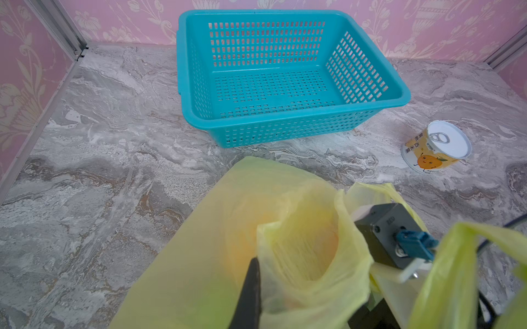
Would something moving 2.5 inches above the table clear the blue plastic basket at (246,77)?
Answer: no
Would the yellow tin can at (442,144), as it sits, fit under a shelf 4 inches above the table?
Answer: yes
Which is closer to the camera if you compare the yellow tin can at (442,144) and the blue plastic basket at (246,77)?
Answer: The yellow tin can is nearer the lens.
